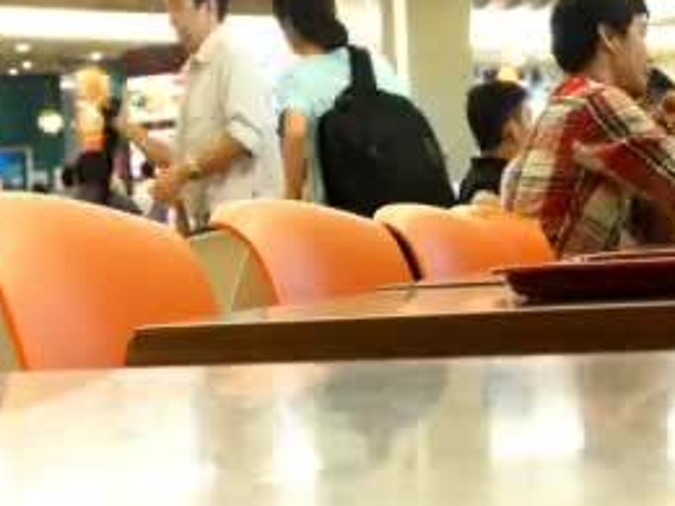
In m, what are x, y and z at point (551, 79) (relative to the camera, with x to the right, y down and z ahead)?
(2.45, -1.99, 18.52)

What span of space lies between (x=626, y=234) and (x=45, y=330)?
66.2 inches

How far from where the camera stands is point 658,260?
3.72 feet

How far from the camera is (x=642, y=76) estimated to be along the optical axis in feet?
10.3

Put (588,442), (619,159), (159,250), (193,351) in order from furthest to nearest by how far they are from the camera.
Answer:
(619,159), (159,250), (193,351), (588,442)

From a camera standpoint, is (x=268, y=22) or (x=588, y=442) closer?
(x=588, y=442)

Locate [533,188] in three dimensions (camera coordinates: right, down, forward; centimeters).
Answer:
(32, -11, 267)

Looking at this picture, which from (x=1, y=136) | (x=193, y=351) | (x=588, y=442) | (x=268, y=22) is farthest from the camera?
(x=1, y=136)

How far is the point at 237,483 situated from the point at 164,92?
10.6m

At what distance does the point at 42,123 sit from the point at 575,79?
15.6 meters

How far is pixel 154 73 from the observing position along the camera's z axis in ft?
35.1

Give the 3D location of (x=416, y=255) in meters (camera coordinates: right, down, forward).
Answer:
(0.11, 0.00, 2.20)

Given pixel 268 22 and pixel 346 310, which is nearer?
pixel 346 310

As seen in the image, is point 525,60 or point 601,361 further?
point 525,60

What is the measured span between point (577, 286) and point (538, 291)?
0.10ft

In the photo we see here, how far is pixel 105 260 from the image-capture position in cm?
129

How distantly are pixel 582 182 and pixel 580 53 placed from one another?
0.57 m

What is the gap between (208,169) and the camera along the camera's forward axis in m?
3.72

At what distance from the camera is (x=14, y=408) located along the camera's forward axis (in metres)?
0.60

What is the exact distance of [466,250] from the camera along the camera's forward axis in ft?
7.95

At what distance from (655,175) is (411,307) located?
56.1 inches

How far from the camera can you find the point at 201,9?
3.93 meters

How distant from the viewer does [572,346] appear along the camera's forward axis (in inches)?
36.9
